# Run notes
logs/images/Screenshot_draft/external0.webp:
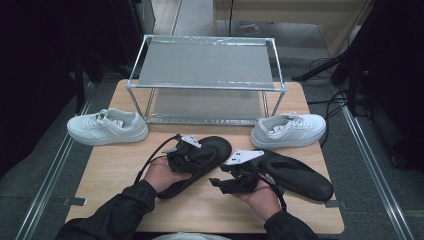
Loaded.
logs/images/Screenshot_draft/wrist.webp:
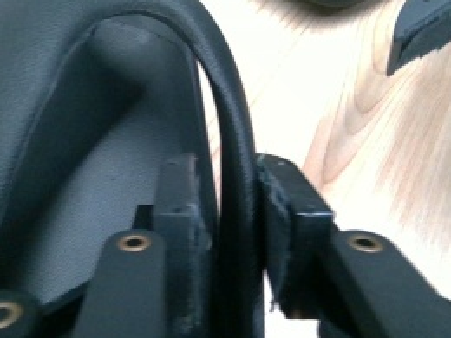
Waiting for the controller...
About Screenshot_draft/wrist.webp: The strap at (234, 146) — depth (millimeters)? About 95 mm.
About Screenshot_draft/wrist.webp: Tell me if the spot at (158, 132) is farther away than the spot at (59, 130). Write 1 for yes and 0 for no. 1
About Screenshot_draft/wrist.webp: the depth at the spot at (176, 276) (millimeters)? About 74 mm.
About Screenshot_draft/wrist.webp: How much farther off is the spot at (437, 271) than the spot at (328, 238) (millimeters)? About 109 mm.
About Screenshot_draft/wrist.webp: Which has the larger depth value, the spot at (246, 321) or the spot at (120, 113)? The spot at (120, 113).
